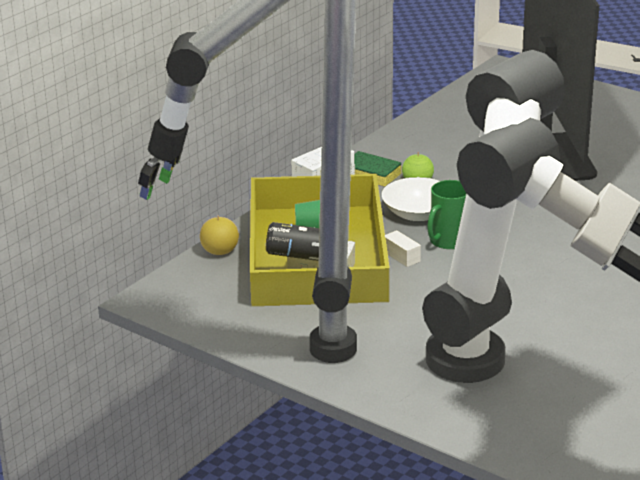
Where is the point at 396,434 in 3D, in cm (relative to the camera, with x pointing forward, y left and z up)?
(256.8, -12.7, -32.3)

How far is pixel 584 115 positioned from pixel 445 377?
27.52 inches

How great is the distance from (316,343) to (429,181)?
0.643 metres

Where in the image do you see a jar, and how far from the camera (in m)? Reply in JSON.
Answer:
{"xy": [293, 241], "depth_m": 2.902}

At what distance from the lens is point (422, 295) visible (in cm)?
293.3

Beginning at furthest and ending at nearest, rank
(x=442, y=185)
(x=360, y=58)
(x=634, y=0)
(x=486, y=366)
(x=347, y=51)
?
(x=634, y=0) > (x=360, y=58) > (x=442, y=185) > (x=486, y=366) > (x=347, y=51)

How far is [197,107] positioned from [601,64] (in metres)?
1.266

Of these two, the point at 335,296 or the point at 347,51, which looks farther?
the point at 335,296

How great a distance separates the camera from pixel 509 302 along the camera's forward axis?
2680mm

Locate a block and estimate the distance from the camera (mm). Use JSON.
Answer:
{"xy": [402, 248], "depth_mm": 3015}

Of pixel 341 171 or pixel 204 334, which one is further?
pixel 204 334

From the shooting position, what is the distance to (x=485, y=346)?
2.694 m

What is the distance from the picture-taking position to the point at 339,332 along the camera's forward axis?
2730 millimetres

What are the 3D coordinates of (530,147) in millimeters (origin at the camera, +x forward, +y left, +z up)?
(2290, -312, 137)

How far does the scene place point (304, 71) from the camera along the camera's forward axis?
382.7 centimetres

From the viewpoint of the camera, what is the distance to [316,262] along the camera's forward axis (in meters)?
2.968

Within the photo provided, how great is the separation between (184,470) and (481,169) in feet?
6.058

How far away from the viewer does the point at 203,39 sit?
8.011ft

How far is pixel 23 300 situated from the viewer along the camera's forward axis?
323.2 cm
